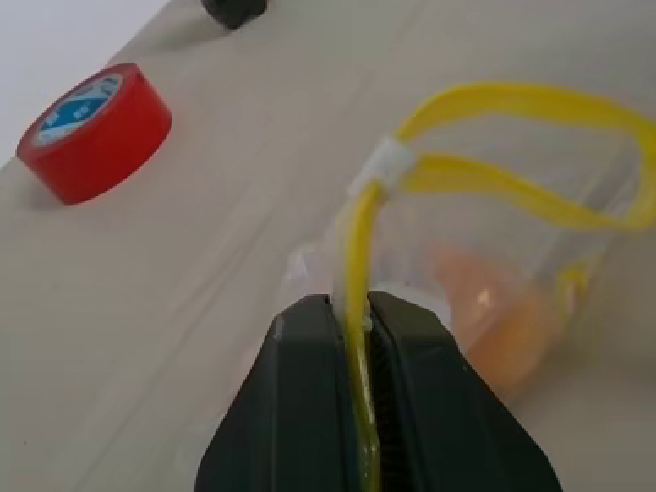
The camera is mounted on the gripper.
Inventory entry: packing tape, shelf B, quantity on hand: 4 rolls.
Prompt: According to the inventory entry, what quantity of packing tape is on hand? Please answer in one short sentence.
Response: The quantity of packing tape on hand is 4 rolls.

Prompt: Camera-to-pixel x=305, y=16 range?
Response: Roughly 49 cm from the viewpoint.

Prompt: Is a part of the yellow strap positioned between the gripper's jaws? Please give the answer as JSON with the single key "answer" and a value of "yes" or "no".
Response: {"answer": "yes"}

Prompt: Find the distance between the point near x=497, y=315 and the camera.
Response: 21 cm from the camera.

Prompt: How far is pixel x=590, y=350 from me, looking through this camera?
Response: Around 20 cm.

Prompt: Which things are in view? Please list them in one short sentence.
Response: In view are a roll of red tape, a clear plastic bag with a yellow strap and orange contents, a small black object, and dark gripper jaws on a pale surface.

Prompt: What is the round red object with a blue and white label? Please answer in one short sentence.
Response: It is a roll of red adhesive tape.

